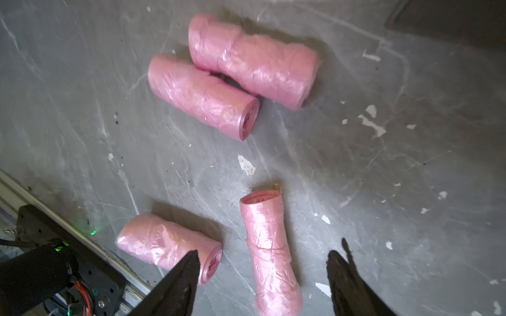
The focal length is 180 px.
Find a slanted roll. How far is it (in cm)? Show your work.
Location: (269, 254)
Edge pixels: (251, 257), (289, 249)
Apparent span = sqrt((289 - 251)^2 + (257 - 249)^2) = 39 px
Physical span: about 3.4 cm
Depth = focal length * physical span / apparent span = 180 * 3.4 / 39 = 15.7 cm
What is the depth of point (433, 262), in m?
0.146
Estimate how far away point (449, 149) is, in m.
0.135
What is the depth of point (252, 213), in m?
0.147
